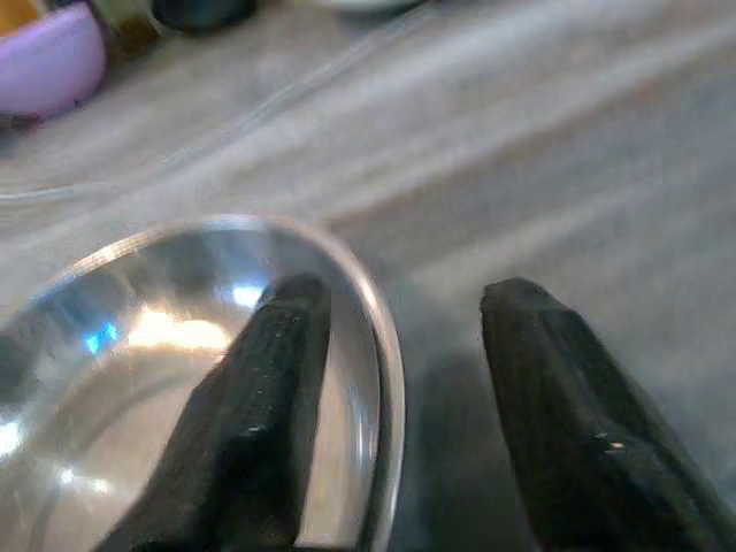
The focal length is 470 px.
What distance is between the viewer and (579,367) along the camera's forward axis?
6.7 centimetres

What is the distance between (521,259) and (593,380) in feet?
0.20

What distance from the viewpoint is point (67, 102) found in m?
0.38

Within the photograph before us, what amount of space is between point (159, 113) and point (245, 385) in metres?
0.28

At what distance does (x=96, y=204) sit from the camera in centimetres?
23.6

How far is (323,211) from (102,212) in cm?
13.1

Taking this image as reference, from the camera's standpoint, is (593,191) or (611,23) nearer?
(593,191)

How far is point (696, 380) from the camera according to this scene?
3.42 inches

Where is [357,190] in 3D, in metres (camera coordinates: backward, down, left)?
(-0.167, -0.028, 0.004)

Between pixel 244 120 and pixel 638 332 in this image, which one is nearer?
pixel 638 332

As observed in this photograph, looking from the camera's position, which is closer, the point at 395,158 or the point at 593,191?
the point at 593,191

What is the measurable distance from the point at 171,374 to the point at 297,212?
2.92 inches

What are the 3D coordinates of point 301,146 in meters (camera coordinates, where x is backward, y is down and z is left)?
(-0.205, -0.054, 0.029)

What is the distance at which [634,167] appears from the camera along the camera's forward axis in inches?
5.22

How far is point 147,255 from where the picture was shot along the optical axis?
0.17 meters

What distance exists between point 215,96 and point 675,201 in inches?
9.87

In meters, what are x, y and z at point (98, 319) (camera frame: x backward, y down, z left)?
(-0.172, 0.018, 0.099)

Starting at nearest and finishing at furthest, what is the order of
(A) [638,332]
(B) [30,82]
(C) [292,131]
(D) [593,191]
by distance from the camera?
(A) [638,332], (D) [593,191], (C) [292,131], (B) [30,82]

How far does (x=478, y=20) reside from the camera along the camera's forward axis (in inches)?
9.18

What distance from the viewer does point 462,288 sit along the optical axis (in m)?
0.12

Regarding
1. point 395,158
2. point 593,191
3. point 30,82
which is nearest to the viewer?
point 593,191

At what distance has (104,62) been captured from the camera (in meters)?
0.41

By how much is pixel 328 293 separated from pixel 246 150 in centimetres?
14.4
